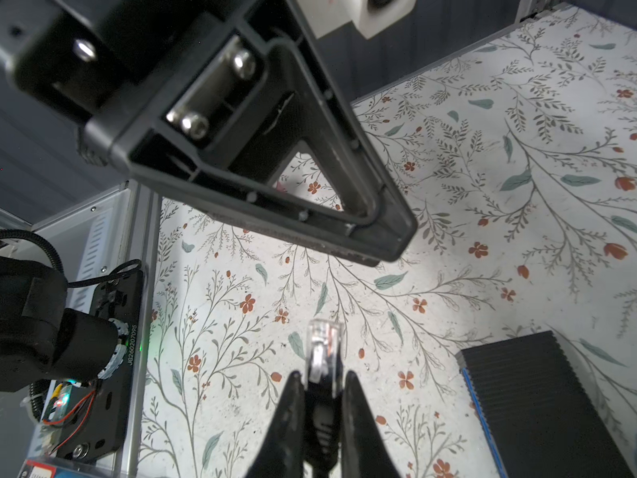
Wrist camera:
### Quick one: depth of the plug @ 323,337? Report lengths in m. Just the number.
0.089

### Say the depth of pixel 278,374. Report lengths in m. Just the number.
0.263

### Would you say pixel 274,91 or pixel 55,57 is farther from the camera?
pixel 274,91

